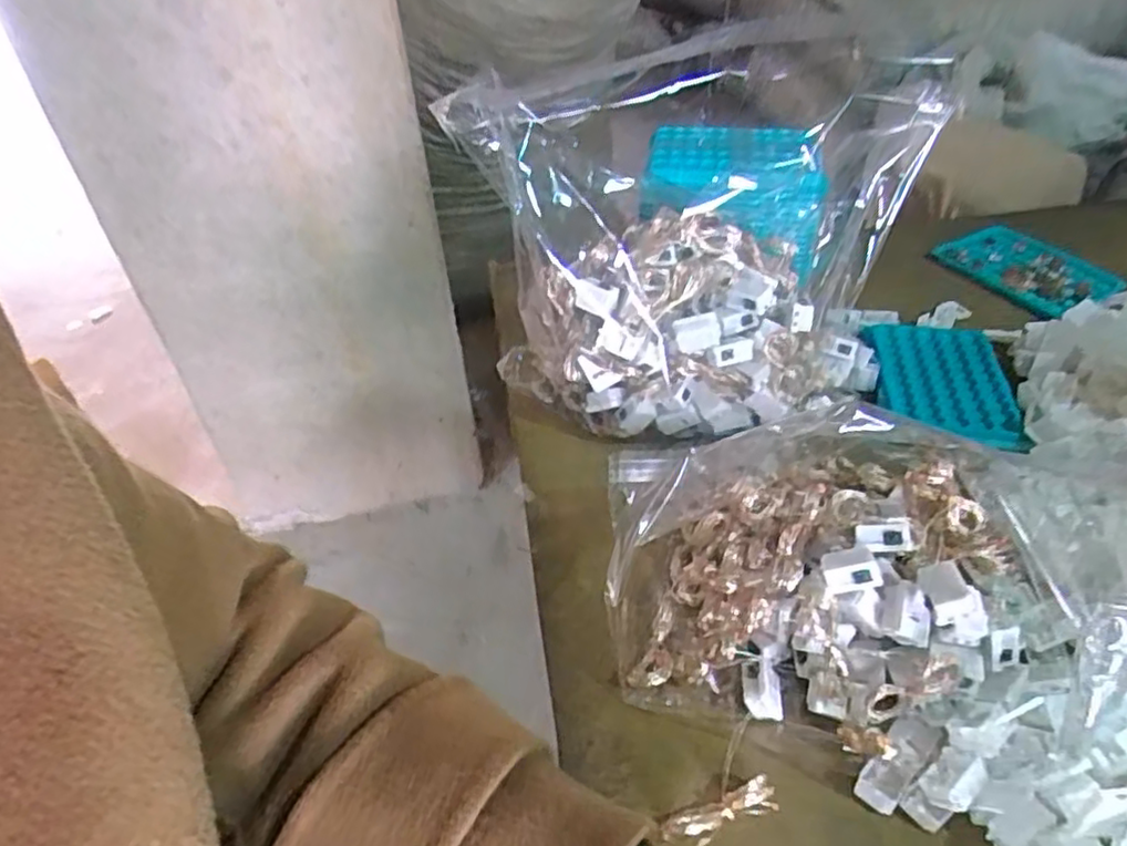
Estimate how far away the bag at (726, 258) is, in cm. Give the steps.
Edge pixels: (431, 110), (954, 110)
Real size ≈ 32.2 cm
Size in the image = 954 - 431 = 523 px
Focal length ≈ 730 px
Distance = focal length × real size / size in the image = 730 × 32.2 / 523 = 44.9 cm
